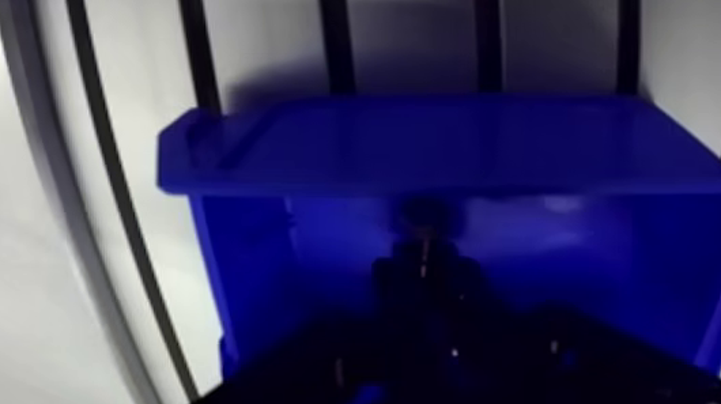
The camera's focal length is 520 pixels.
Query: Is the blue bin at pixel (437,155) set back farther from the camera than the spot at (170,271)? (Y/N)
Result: N
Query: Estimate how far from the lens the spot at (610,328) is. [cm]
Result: Somewhere near 12.2 cm.
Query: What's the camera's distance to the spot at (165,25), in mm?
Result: Close to 170 mm.
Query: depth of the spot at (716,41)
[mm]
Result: 148 mm.
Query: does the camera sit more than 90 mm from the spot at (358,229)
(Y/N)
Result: Y
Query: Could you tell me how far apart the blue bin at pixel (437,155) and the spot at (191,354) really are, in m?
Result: About 0.181 m, straight-line.
